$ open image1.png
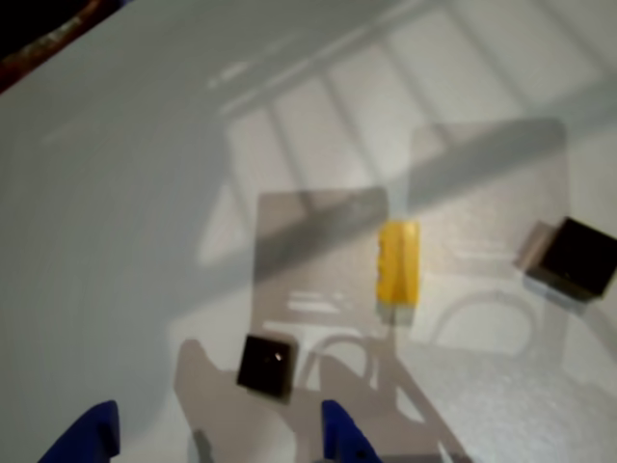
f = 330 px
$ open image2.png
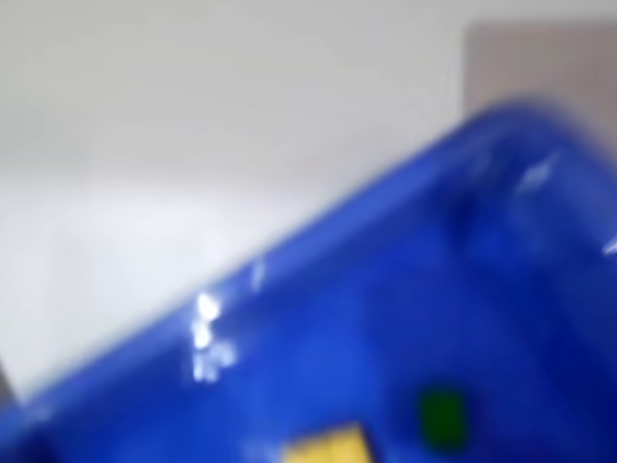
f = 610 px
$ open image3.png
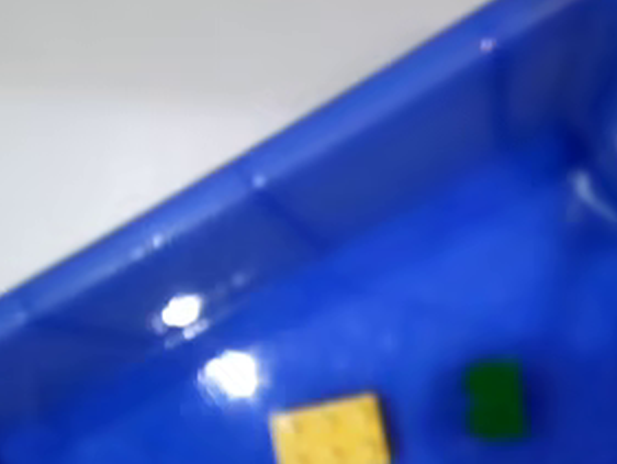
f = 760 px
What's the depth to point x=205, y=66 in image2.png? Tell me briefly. Roughly 0.208 m from the viewpoint.
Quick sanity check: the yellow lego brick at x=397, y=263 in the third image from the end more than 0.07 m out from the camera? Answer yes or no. Yes.
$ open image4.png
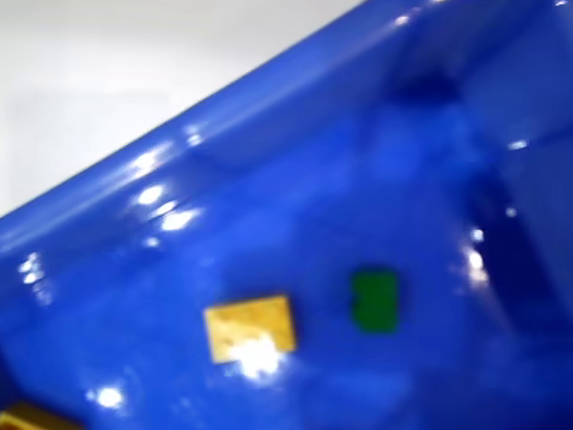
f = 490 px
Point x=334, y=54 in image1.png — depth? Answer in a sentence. It's roughly 0.139 m from the lens.
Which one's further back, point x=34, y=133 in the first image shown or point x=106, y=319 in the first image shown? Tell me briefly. Farther: point x=34, y=133 in the first image shown
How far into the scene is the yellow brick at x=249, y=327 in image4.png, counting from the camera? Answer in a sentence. It's 0.143 m away.
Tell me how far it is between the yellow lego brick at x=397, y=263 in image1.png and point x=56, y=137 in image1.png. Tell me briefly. Straight line: 0.207 m.
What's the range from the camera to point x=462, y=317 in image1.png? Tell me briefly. About 0.102 m from the camera.
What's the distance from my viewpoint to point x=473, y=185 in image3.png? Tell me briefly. About 0.171 m.
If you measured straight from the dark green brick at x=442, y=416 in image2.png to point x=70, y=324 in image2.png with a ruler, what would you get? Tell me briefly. roughly 0.127 m
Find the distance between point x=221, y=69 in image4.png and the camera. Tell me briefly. 0.153 m or so.
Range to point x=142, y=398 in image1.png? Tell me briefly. Depth: 0.137 m.
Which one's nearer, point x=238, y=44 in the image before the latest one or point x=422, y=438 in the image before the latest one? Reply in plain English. Looks like point x=422, y=438 in the image before the latest one.
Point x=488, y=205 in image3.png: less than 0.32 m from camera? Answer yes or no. Yes.
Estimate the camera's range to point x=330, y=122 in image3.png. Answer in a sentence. I'd estimate 0.128 m.
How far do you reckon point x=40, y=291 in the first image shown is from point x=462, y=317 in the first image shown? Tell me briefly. Around 0.194 m, point to point.
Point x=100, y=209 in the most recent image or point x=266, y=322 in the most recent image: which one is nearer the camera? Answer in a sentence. Point x=100, y=209 in the most recent image is nearer.
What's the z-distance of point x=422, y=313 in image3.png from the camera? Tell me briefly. Depth: 0.174 m.
